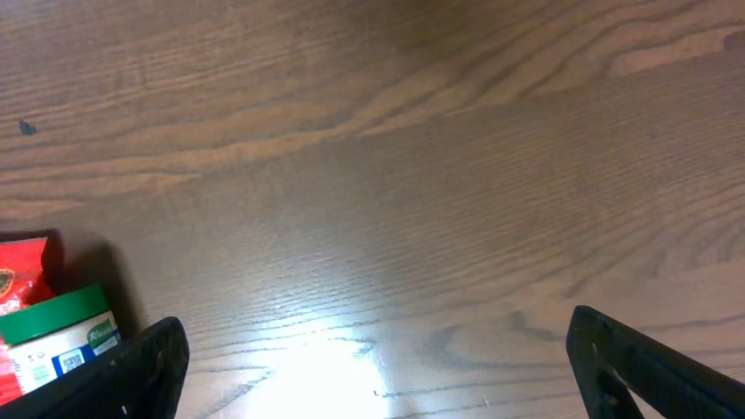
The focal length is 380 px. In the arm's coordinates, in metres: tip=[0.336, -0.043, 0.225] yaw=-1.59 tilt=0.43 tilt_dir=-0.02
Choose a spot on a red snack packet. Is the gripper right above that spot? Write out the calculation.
Red snack packet: at (25, 289)
Spot straight below the gripper: (370, 249)
Gap right in the picture ≈ -0.281 m
Gap up in the picture ≈ -0.031 m
Picture right, in the arm's axes = (cos(yaw), sin(yaw)) = (cos(-1.59), sin(-1.59)) = (-0.019, -1.000)
Picture up, in the arm's axes = (-sin(yaw), cos(yaw)) = (1.000, -0.019)
Move = gap right × picture right + gap up × picture up = -0.281 × (-0.019, -1.000) + (-0.031) × (1.000, -0.019) = (-0.026, 0.282) m
New position = tip + move = (0.336, -0.043) + (-0.026, 0.282) = (0.310, 0.239) m
Length of the move = √((-0.026)² + 0.282²) = 0.283 m
Lined up (within 0.02 m)? 0.283 ≥ 0.02, so no
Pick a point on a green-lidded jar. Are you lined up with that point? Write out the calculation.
Green-lidded jar: at (58, 333)
Spot straight below the gripper: (370, 249)
Gap right in the picture ≈ -0.229 m
Gap up in the picture ≈ -0.057 m
Picture right, in the arm's axes = (cos(yaw), sin(yaw)) = (cos(-1.59), sin(-1.59)) = (-0.019, -1.000)
Picture up, in the arm's axes = (-sin(yaw), cos(yaw)) = (1.000, -0.019)
Move = gap right × picture right + gap up × picture up = -0.229 × (-0.019, -1.000) + (-0.057) × (1.000, -0.019) = (-0.053, 0.230) m
New position = tip + move = (0.336, -0.043) + (-0.053, 0.230) = (0.283, 0.187) m
Length of the move = √((-0.053)² + 0.230²) = 0.236 m
Lined up (within 0.02 m)? 0.236 ≥ 0.02, so no
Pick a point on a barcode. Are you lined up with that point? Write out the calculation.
Barcode: at (73, 355)
Spot straight below the gripper: (370, 249)
Gap right in the picture ≈ -0.219 m
Gap up in the picture ≈ -0.074 m
Picture right, in the arm's axes = (cos(yaw), sin(yaw)) = (cos(-1.59), sin(-1.59)) = (-0.019, -1.000)
Picture up, in the arm's axes = (-sin(yaw), cos(yaw)) = (1.000, -0.019)
Move = gap right × picture right + gap up × picture up = -0.219 × (-0.019, -1.000) + (-0.074) × (1.000, -0.019) = (-0.070, 0.220) m
New position = tip + move = (0.336, -0.043) + (-0.070, 0.220) = (0.266, 0.177) m
Length of the move = √((-0.070)² + 0.220²) = 0.231 m
Lined up (within 0.02 m)? 0.231 ≥ 0.02, so no
